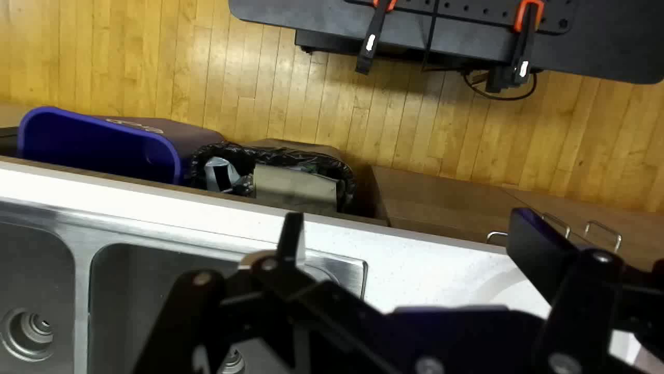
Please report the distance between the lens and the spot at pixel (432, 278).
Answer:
54.5 centimetres
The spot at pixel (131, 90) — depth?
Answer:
138.4 centimetres
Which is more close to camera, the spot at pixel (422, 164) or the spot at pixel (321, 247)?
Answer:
the spot at pixel (321, 247)
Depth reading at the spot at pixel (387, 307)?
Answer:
55.9 centimetres
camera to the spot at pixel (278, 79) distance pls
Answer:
135.5 centimetres
